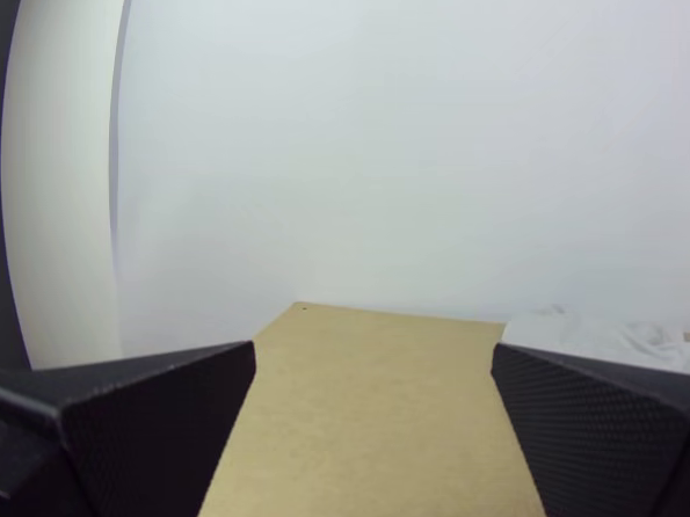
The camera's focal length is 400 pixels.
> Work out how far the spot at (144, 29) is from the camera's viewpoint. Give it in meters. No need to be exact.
0.59 m
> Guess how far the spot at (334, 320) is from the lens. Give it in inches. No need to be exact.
21 in
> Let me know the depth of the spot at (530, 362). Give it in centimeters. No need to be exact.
9 cm
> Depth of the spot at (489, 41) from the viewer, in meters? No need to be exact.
0.47 m
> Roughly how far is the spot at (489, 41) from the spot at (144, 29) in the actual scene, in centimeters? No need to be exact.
60 cm
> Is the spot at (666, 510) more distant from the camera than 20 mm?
yes
